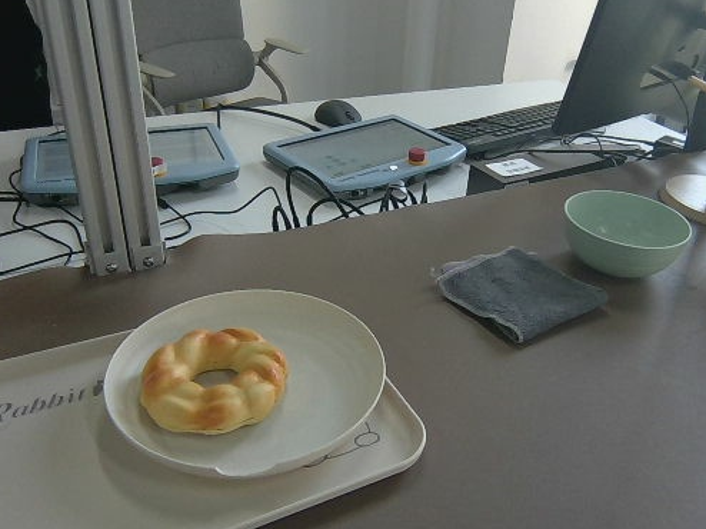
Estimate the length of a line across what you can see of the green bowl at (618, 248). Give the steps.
True size ≈ 13.5 cm
Edge pixels: (566, 233), (690, 233)
Size in pixels = 690 - 566 = 124 px
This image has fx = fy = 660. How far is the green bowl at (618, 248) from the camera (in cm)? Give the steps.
Depth = focal length × true size / size in pixels = 660 × 13.5 / 124 = 71.9 cm
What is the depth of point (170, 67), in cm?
215.5
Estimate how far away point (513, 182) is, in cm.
104.3
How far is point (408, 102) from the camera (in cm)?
153.8
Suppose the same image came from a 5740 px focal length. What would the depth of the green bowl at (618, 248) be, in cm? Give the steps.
Depth = focal length × true size / size in pixels = 5740 × 13.5 / 124 = 624.9 cm
